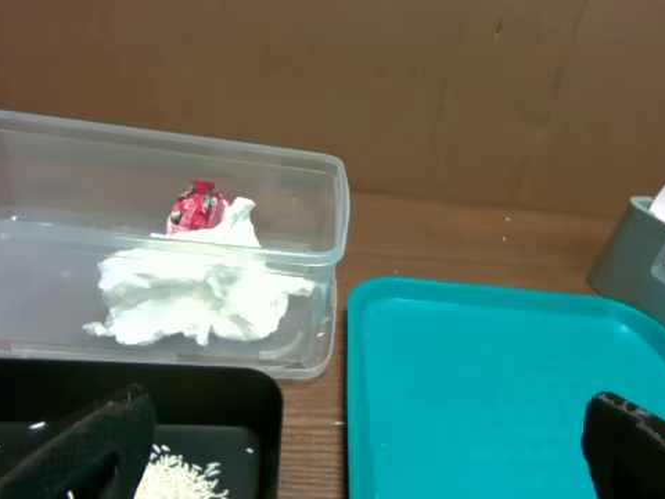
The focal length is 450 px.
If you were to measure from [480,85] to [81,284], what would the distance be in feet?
1.60

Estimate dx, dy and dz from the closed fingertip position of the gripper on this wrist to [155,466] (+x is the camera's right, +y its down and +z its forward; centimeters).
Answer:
(-10.2, 8.3, 15.6)

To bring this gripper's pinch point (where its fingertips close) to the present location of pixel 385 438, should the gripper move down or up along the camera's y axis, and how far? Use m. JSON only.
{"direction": "down", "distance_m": 0.086}

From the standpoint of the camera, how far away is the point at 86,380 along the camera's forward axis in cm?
26.1

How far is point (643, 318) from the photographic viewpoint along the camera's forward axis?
40.6 centimetres

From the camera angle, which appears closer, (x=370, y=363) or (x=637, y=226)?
(x=370, y=363)

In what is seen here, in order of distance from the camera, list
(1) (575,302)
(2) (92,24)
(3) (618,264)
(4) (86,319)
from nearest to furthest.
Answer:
1. (4) (86,319)
2. (1) (575,302)
3. (3) (618,264)
4. (2) (92,24)

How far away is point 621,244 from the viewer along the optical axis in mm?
448

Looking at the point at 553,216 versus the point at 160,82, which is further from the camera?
the point at 553,216

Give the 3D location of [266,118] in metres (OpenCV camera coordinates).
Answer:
(-0.080, -0.163, 0.569)

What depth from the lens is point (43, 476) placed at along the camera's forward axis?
0.223ft

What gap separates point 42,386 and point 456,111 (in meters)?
0.51

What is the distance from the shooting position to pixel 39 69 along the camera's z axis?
1.758ft

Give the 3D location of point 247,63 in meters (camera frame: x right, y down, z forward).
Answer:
(-0.098, -0.218, 0.535)

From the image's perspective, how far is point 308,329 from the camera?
328mm

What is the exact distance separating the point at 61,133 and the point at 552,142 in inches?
22.45

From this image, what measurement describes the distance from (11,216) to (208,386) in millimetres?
296

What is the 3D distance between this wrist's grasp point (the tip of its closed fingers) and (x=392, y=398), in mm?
230

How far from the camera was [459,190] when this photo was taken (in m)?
0.63

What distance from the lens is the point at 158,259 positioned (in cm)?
29.3

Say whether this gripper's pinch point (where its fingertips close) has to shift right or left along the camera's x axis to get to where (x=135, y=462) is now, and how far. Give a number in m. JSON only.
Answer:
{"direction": "left", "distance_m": 0.046}

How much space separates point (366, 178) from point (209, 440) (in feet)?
1.38

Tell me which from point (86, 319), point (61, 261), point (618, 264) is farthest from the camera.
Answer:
point (618, 264)

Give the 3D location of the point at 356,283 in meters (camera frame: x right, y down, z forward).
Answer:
(0.024, 0.032, 0.431)

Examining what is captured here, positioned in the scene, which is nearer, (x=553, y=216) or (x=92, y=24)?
(x=92, y=24)

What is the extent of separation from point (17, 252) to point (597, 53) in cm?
63.2

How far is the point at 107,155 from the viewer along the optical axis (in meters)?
0.41
